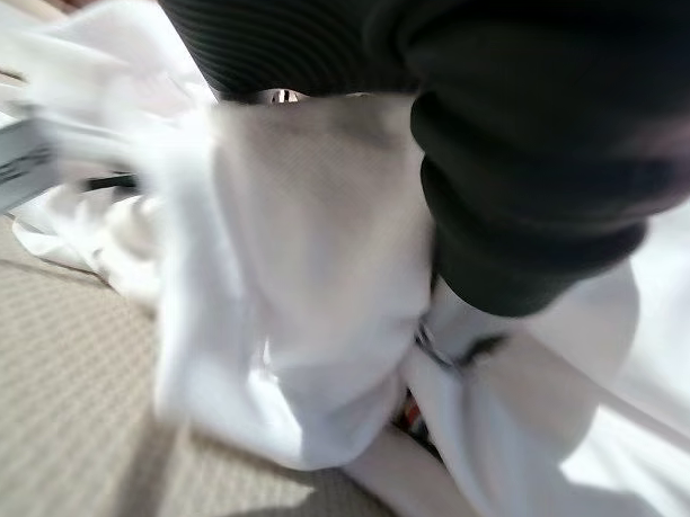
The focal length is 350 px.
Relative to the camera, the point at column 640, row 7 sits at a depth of 4.3 centimetres.
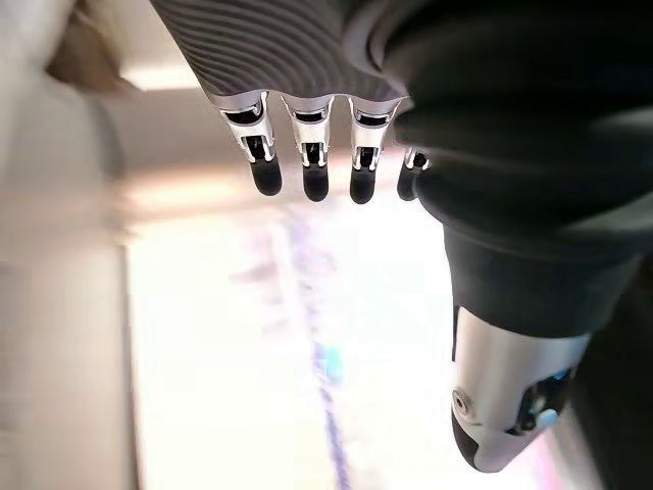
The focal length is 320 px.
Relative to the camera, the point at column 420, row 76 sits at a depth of 5.6 centimetres.
